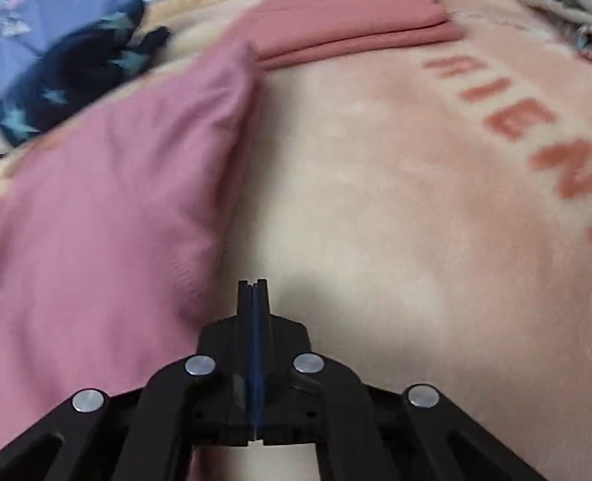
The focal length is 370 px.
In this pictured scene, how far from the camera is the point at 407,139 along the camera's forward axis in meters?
0.152

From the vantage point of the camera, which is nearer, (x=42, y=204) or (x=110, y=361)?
(x=110, y=361)

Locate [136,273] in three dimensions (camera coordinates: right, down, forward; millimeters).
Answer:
(-61, 14, 133)

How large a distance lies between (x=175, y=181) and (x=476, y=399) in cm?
14.2

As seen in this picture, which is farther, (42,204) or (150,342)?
(42,204)

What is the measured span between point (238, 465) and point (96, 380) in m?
0.059

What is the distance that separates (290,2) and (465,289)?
1.146 ft

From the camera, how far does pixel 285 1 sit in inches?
13.22

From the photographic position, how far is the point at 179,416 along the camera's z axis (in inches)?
2.48

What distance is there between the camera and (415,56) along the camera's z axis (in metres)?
0.183

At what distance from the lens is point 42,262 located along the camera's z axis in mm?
162

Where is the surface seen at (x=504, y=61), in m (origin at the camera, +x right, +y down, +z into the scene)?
(0.111, -0.087, 0.150)

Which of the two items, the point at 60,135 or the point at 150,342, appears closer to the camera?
the point at 150,342

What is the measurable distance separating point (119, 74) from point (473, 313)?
401 millimetres

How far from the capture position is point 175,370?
3.02 inches

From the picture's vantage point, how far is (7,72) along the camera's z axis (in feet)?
2.538

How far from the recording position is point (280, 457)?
0.355 ft

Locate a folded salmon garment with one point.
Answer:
(349, 8)
